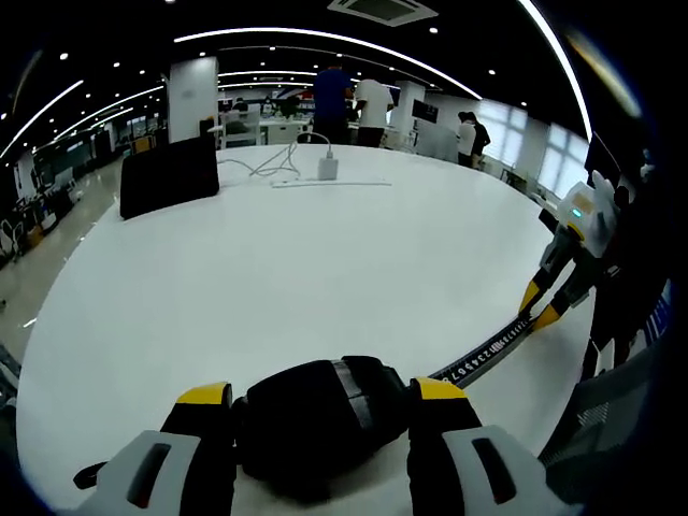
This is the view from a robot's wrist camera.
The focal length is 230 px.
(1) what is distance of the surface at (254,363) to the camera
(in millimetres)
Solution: 159 mm
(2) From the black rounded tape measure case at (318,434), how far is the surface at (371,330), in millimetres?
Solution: 140 mm
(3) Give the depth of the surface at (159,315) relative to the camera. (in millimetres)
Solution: 175 mm
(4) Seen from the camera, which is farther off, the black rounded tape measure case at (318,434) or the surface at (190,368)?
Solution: the surface at (190,368)
